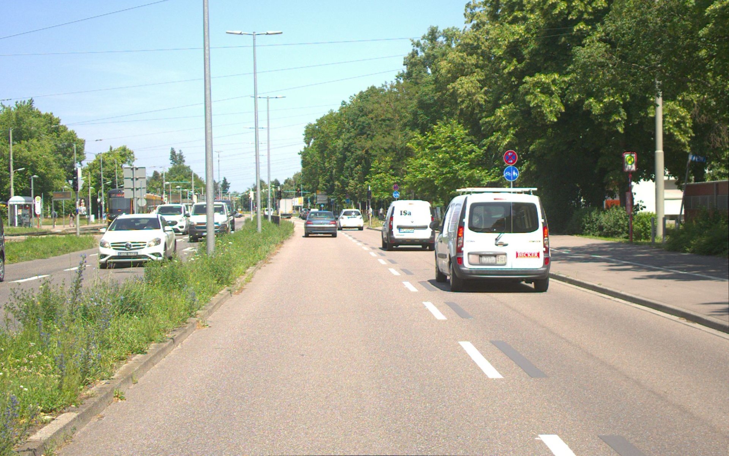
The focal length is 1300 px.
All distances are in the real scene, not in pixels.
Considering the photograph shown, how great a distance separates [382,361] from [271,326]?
398 cm

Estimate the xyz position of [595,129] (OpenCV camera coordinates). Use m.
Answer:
(10.14, -4.05, 56.60)

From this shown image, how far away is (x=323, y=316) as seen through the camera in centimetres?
1788

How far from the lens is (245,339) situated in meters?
15.0

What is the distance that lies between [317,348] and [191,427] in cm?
511

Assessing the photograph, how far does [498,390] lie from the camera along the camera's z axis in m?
10.9

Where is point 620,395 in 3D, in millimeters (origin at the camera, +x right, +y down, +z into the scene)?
(2093, 1387, 10532)

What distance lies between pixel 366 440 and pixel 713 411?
2.85m

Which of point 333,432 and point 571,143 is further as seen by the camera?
point 571,143

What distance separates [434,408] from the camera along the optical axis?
9.91 metres

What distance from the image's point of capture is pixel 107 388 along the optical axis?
33.2ft

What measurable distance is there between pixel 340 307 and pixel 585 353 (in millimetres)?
6453

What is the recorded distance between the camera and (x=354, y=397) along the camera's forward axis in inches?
414

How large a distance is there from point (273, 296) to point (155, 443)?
13.2m

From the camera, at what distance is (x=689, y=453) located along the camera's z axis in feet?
26.5

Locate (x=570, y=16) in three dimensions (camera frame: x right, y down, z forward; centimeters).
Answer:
(870, -857, 5426)

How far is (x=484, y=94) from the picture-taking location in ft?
259

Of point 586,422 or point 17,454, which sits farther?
point 586,422

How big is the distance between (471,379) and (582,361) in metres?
1.80

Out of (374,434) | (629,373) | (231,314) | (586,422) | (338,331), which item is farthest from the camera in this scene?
(231,314)

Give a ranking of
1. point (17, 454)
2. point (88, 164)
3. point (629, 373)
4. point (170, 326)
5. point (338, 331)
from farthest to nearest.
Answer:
point (88, 164) > point (338, 331) > point (170, 326) > point (629, 373) > point (17, 454)

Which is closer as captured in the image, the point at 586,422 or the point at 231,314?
the point at 586,422

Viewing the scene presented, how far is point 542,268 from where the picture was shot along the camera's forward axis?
2216 centimetres
